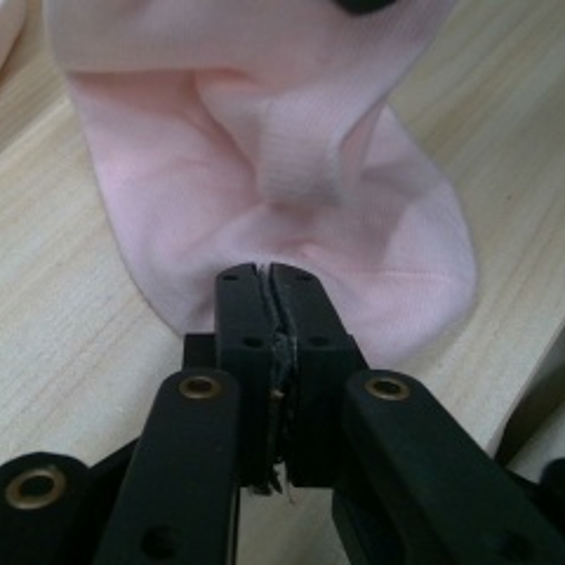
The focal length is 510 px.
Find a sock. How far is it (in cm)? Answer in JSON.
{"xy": [255, 142], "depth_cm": 9.1}
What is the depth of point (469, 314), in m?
0.116
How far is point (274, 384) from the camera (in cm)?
7.8
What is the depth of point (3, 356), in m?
0.117
